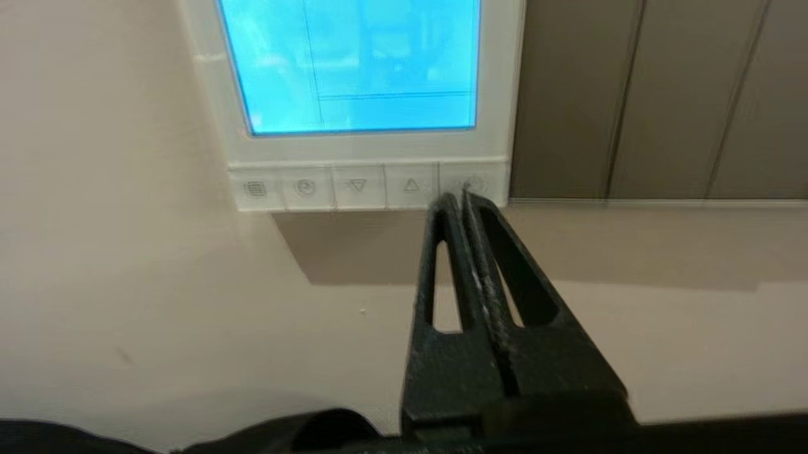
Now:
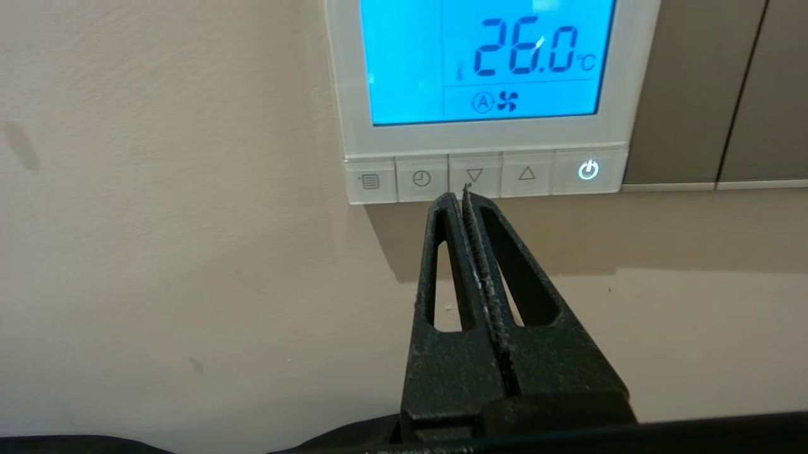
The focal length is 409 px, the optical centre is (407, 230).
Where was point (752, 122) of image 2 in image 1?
[635, 141]
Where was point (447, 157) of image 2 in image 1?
[329, 168]
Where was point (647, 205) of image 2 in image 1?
[552, 217]
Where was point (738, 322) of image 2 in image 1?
[653, 332]
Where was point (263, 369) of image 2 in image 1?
[189, 363]
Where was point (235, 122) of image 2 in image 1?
[129, 124]
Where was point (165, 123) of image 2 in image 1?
[58, 124]
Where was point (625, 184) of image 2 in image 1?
[512, 198]
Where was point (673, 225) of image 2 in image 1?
[581, 236]
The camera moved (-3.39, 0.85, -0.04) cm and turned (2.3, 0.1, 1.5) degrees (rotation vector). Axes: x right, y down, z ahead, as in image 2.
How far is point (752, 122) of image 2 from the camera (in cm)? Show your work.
Match in image 1: (635, 141)
Lens distortion: small
With the camera's turn undone = (635, 141) rotated by (-2.3, -0.1, -1.5) degrees = (630, 152)
Disparity in x = 630 - 752 = -122 px
Pixels from centre = 630 - 407 = 223 px
Depth = (focal length × move right - pixels from centre × move ahead) / disparity = (409 × (-3.39) - 223 × (-0.04)) / (-122) = (-1386.51 - (-8.92)) / (-122) = -1377.59 / (-122) = 11.3 cm
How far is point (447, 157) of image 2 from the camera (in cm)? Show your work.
Match in image 1: (329, 168)
Lens distortion: small
With the camera's turn undone = (329, 168) rotated by (-2.3, -0.1, -1.5) degrees = (327, 187)
Disparity in x = 327 - 447 = -120 px
Pixels from centre = 327 - 407 = -80 px
Depth = (focal length × move right - pixels from centre × move ahead) / disparity = (409 × (-3.39) - (-80) × (-0.04)) / (-120) = (-1386.51 - 3.2) / (-120) = -1389.71 / (-120) = 11.6 cm
